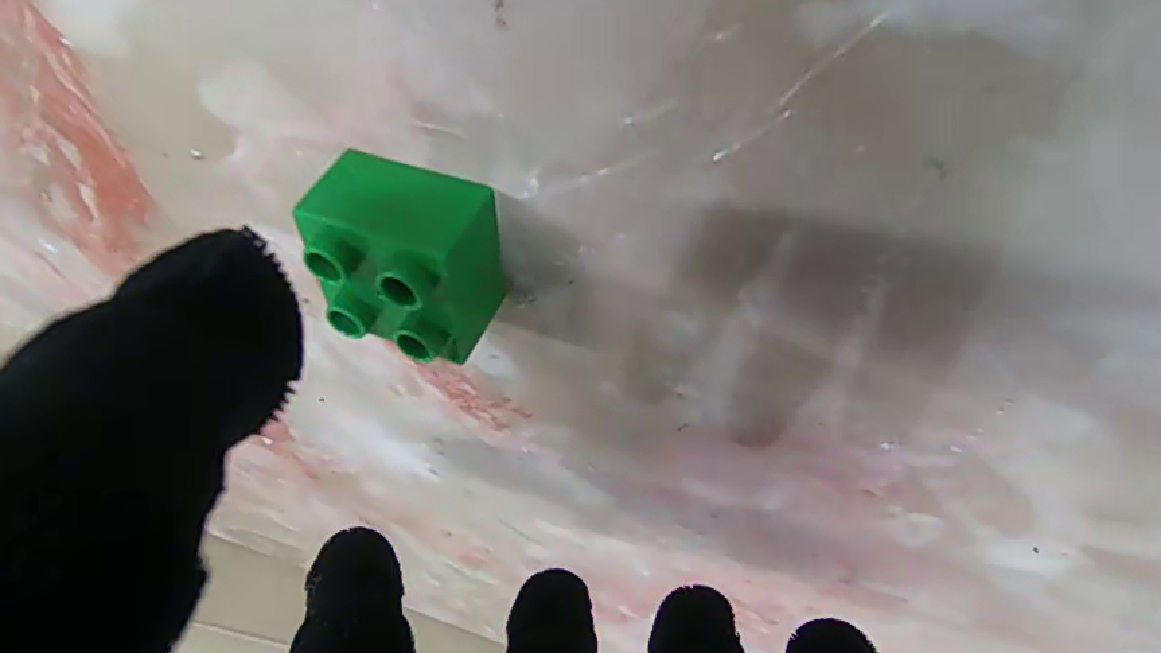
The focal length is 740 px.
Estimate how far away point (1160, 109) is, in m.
0.086
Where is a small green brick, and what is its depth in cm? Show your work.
Location: (396, 221)
Edges: (377, 335), (421, 169)
Span in pixels = √((421 − 377)² + (335 − 169)²) = 172 px
Physical span ≈ 3.4 cm
Depth = focal length × physical span / span in pixels = 740 × 3.4 / 172 = 14.6 cm
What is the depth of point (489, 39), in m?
0.116
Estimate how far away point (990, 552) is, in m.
0.165
